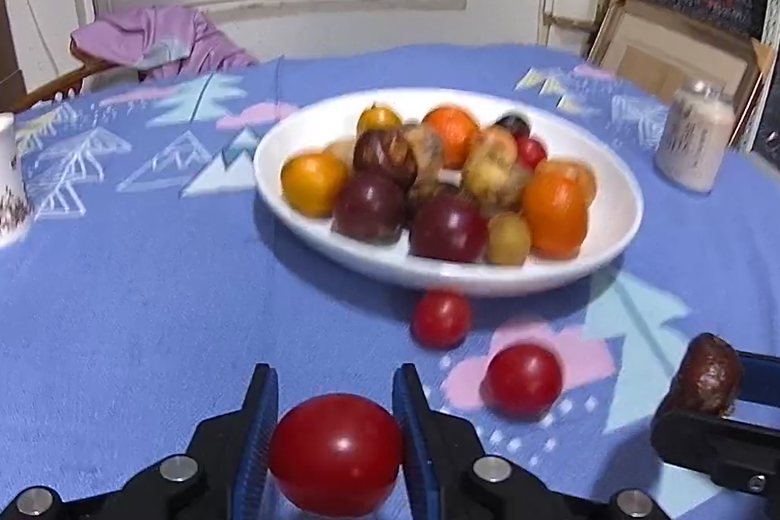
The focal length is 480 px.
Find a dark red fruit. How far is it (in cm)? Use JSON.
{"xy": [441, 315], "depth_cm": 21.2}
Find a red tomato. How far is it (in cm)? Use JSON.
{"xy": [333, 463], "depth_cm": 9.4}
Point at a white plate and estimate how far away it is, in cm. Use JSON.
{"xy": [316, 126], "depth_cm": 36.2}
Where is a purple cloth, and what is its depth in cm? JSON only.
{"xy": [165, 41], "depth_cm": 97.0}
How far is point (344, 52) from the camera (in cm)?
136.3
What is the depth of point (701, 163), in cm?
31.9
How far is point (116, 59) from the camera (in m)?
0.978
